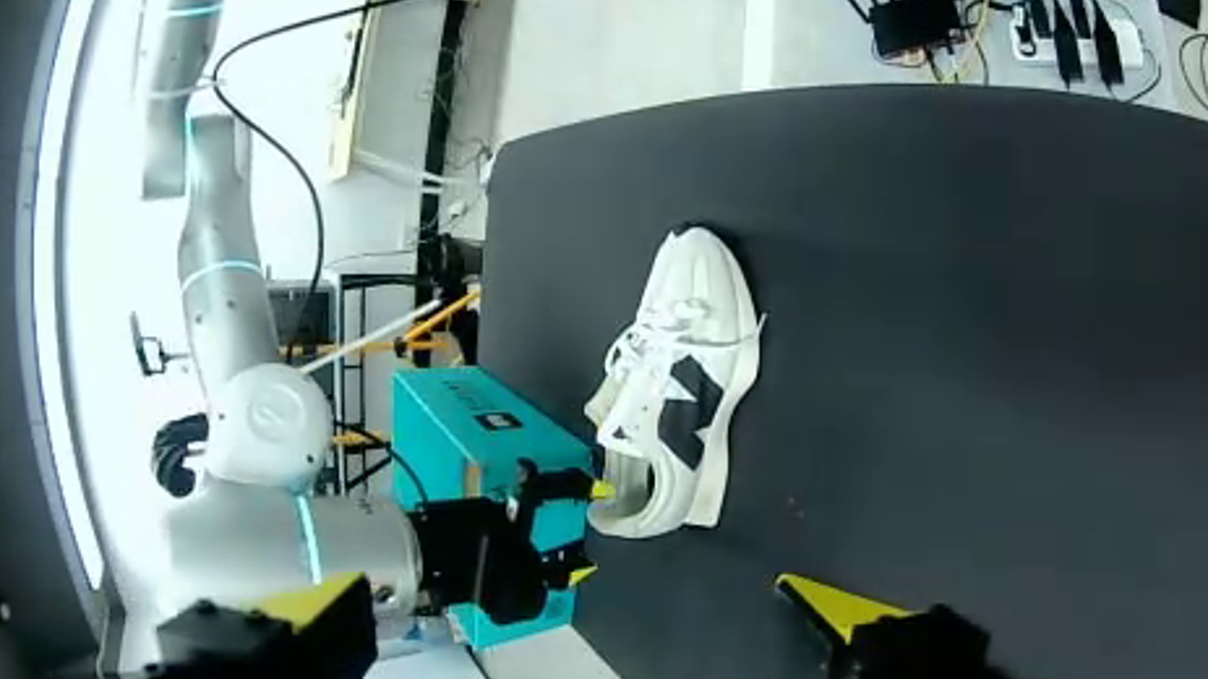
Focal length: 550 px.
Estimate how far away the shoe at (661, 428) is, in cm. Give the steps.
Actual size ~ 27.8 cm
Opposite edges: (633, 536), (713, 233)
Size in pixels = sqrt((713 - 633)**2 + (536 - 233)**2) = 313 px
Distance from the camera = focal length * actual size / size in pixels = 550 * 27.8 / 313 = 48.8 cm
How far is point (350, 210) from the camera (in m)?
3.00
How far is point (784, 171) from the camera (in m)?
0.42
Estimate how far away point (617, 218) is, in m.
0.62
